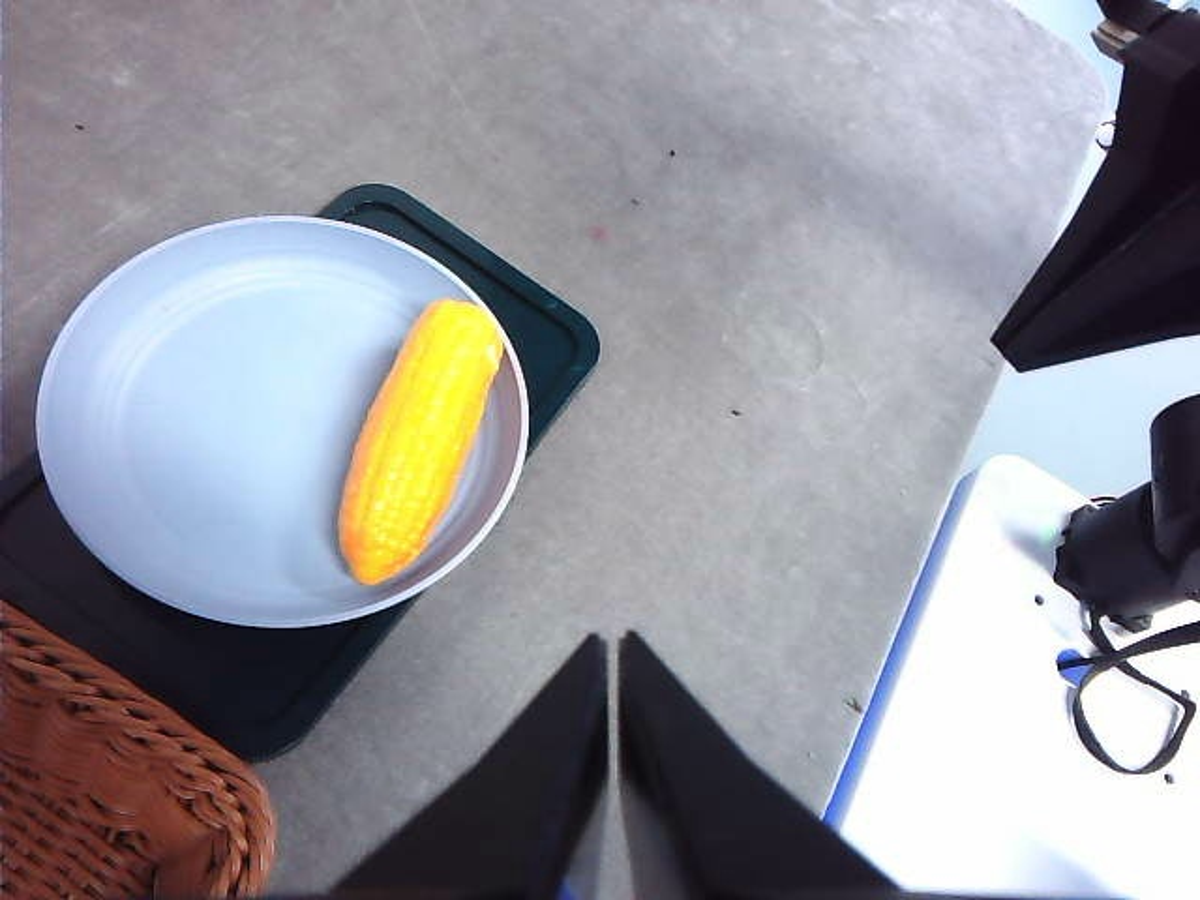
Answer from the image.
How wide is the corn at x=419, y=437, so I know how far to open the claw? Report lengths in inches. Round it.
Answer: Roughly 2 in.
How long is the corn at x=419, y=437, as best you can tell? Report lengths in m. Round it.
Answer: Roughly 0.14 m.
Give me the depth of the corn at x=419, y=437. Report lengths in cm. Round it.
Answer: Roughly 38 cm.
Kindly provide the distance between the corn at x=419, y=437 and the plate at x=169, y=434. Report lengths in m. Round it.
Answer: Roughly 0.11 m.
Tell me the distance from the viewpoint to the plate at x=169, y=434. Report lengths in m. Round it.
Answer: Roughly 0.38 m.
